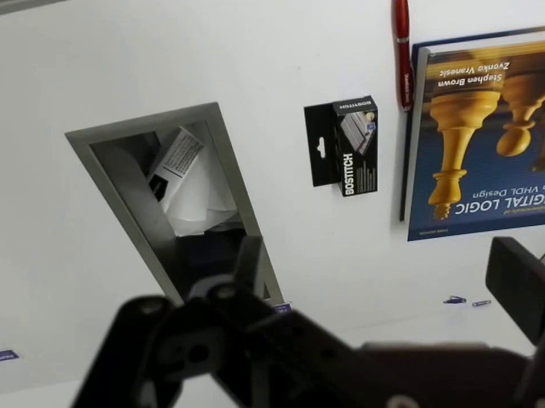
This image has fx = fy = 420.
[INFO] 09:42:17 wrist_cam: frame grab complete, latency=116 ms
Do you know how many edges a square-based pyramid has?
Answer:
Eight edges
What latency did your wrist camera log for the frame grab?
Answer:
The logged latency was 116 ms.
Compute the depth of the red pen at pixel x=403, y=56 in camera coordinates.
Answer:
40.8 cm
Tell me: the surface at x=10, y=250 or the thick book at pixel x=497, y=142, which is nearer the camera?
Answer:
the thick book at pixel x=497, y=142
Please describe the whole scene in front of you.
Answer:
A white surface holds a small black Bostitch box, a red pen and a blue book about digital logic, with a few tiny items further off. To the left is a grey-framed rectangular opening or bin with white items inside. Dark, blurry gripper parts fill much of the bottom of the view.
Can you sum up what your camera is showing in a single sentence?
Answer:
I see a white surface with a book, a red pen and a small Bostitch box on it, next to a rectangular grey-framed opening with some items inside.
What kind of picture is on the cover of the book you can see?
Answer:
Golden chess pieces
